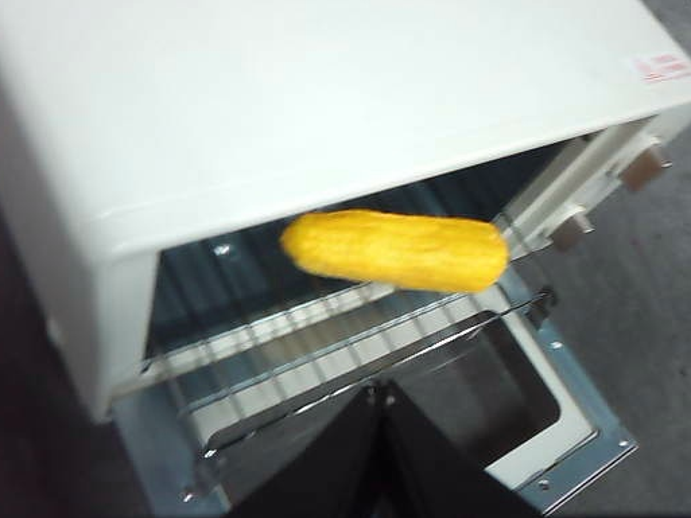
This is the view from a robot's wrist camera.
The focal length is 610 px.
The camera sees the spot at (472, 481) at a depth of 9 cm.
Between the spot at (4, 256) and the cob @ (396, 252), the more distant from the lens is the spot at (4, 256).
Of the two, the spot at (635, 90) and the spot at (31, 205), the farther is the spot at (635, 90).
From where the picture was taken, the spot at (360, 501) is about 9 cm away.
